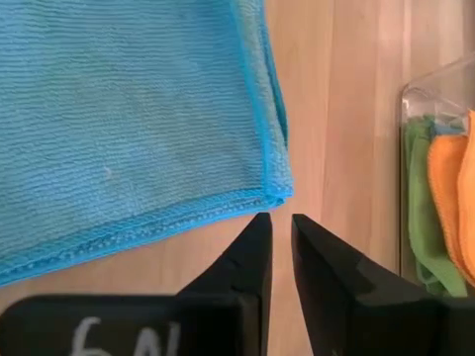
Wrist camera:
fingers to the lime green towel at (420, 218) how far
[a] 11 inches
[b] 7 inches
b
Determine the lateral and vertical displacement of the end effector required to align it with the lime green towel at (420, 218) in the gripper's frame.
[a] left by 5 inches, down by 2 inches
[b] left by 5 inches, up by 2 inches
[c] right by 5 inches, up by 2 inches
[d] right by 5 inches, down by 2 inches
d
